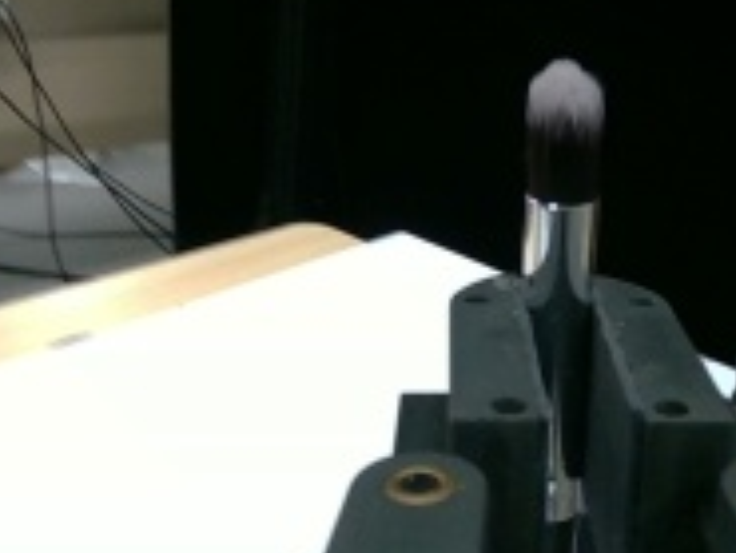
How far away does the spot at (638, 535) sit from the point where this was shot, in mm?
Approx. 77 millimetres.
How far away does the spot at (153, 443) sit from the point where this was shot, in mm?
Approx. 401 millimetres.
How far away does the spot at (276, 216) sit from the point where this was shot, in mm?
Approx. 1500 millimetres.
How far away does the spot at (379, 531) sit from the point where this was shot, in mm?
Approx. 66 millimetres.
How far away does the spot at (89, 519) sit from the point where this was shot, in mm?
Approx. 351 millimetres.
